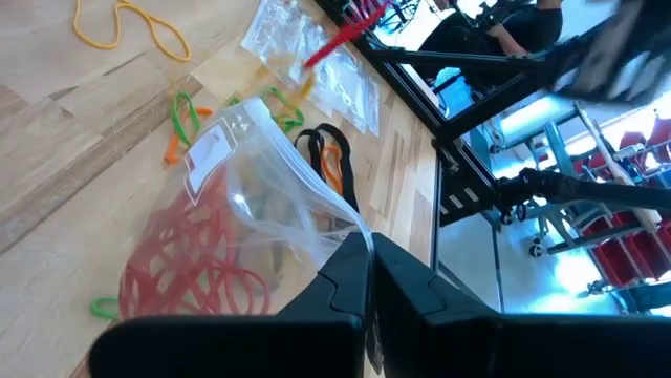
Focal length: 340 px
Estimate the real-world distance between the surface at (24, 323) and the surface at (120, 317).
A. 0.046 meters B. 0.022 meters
A
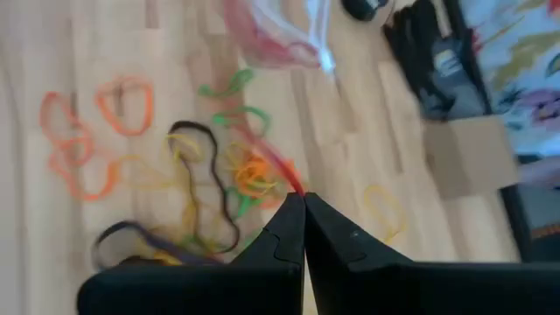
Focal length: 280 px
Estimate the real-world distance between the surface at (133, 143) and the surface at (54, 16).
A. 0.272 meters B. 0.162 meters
B
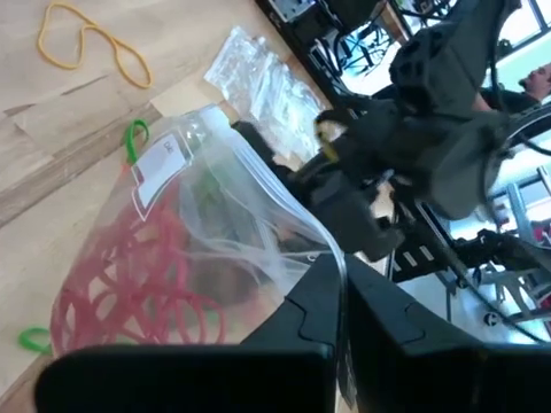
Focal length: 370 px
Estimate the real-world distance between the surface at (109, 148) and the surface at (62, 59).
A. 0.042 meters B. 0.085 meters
B
